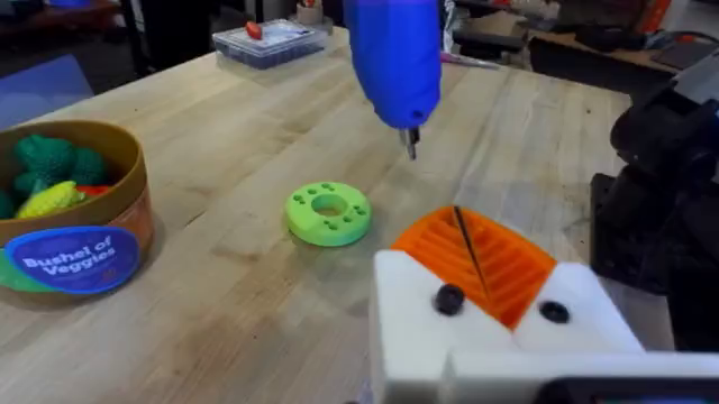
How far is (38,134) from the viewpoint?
0.348 meters

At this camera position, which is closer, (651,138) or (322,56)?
(651,138)

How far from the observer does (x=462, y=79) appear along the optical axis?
0.811 meters

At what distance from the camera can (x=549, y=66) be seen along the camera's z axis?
68.15 inches

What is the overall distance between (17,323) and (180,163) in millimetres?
238

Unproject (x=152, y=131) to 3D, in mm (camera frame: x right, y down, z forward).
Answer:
(-272, -99, 546)

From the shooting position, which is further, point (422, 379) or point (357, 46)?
point (357, 46)

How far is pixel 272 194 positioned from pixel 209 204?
0.222 ft

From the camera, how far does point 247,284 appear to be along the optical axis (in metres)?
0.358

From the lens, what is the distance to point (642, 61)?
1692 millimetres

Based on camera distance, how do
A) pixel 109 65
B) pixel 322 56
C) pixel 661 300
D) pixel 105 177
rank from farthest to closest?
pixel 109 65 → pixel 322 56 → pixel 661 300 → pixel 105 177

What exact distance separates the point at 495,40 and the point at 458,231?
1.449 meters

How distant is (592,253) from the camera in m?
0.424

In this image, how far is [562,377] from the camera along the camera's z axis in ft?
0.260

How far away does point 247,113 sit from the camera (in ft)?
2.004

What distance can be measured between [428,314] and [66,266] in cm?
29.4

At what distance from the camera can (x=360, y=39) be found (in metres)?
0.201

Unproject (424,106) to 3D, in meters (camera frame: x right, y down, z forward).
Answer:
(0.035, -0.052, 0.211)

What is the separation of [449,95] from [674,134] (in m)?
0.421

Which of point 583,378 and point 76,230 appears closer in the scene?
point 583,378

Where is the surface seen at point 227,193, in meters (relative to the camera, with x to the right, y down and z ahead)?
(-0.143, -0.014, 0.455)

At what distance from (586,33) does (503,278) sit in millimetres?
2056

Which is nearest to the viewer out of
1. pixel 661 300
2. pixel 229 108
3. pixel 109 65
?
pixel 661 300
